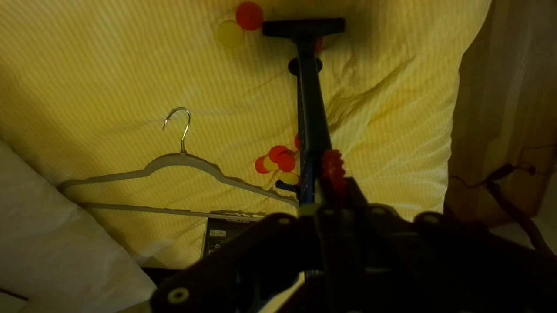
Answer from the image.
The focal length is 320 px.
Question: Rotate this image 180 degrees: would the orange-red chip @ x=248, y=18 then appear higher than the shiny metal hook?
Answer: No

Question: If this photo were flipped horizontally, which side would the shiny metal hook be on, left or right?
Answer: Right

